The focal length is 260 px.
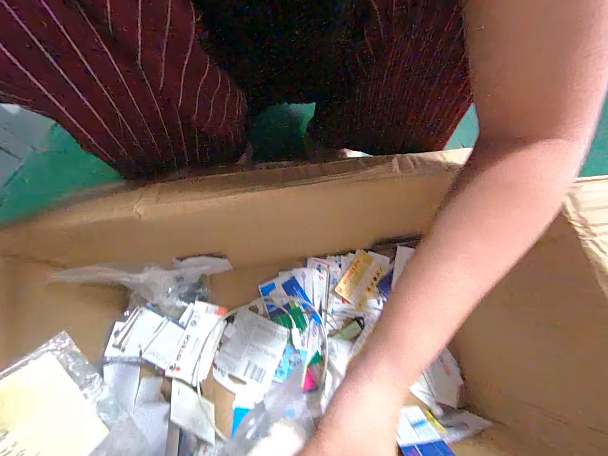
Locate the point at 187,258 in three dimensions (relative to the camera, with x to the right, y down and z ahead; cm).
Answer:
(-17.4, 4.6, 38.4)

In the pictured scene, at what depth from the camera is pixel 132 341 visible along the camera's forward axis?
1.168 feet

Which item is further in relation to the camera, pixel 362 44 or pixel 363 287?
pixel 363 287

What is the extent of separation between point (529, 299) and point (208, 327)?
42.4 cm

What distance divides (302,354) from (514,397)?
269 mm

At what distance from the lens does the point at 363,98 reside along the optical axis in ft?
0.949

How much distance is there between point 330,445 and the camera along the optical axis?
16.0 cm

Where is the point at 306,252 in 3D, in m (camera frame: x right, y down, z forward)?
(0.004, 0.043, 0.453)

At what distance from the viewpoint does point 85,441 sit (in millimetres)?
178

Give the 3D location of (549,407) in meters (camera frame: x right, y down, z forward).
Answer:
(0.262, 0.192, 0.275)

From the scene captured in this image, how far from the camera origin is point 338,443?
0.160 m

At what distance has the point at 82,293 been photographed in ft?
1.006

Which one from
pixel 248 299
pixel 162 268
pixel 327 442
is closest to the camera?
pixel 327 442

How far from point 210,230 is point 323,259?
0.191m

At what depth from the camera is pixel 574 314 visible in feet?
0.799

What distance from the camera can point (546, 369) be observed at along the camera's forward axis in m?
0.279

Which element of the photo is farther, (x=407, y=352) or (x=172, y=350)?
(x=172, y=350)

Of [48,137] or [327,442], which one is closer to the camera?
[327,442]

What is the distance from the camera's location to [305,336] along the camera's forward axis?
15.39 inches

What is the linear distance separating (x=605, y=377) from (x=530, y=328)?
75 mm

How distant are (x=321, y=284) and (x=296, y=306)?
0.054 metres

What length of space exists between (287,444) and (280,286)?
247mm

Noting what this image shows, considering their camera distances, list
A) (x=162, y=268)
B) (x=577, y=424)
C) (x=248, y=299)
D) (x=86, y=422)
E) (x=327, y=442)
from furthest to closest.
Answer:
(x=248, y=299), (x=162, y=268), (x=577, y=424), (x=86, y=422), (x=327, y=442)
